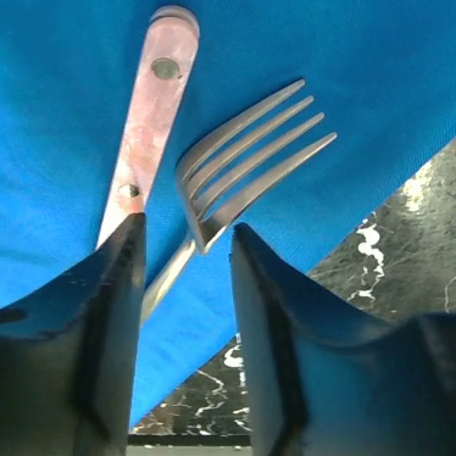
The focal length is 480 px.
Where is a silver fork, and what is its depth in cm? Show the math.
Location: (200, 193)
Edge pixels: (181, 158), (238, 217)
Size in pixels = √((238 - 181)² + (217 - 158)²) = 82 px
True size ≈ 2.3 cm
Distance from the camera = focal length × true size / size in pixels = 480 × 2.3 / 82 = 13.5 cm
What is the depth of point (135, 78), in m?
0.112
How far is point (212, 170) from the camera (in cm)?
13.1
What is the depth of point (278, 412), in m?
0.079
